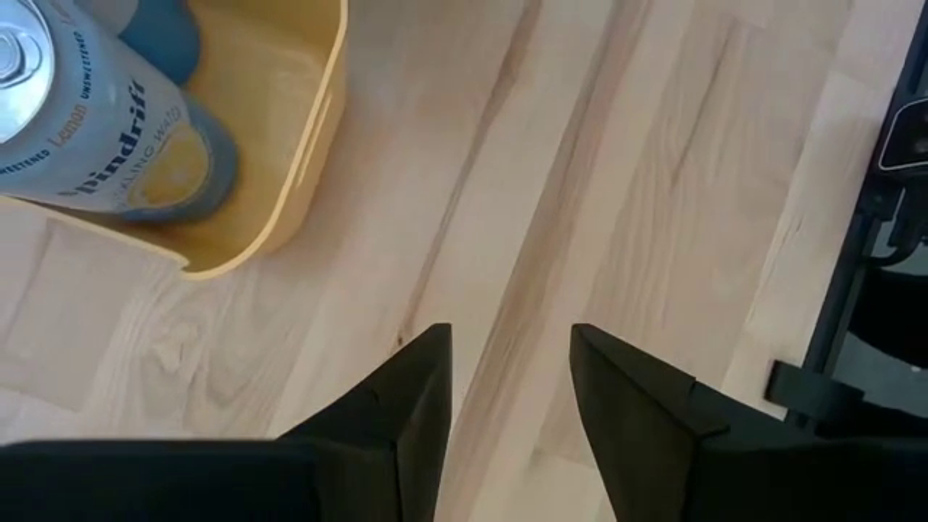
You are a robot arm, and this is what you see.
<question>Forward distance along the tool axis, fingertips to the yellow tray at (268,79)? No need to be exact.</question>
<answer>Approximately 17 cm</answer>
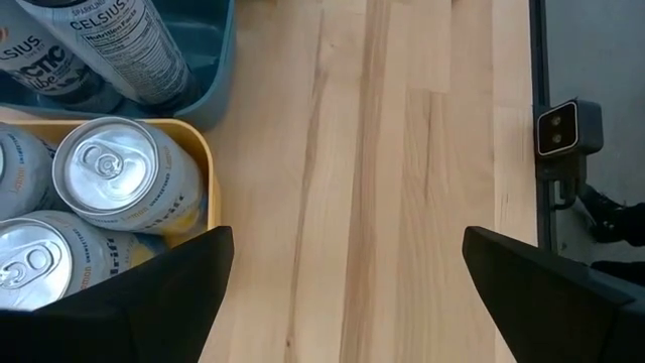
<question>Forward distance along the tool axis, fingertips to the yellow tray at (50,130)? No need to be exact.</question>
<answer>Approximately 12 cm</answer>
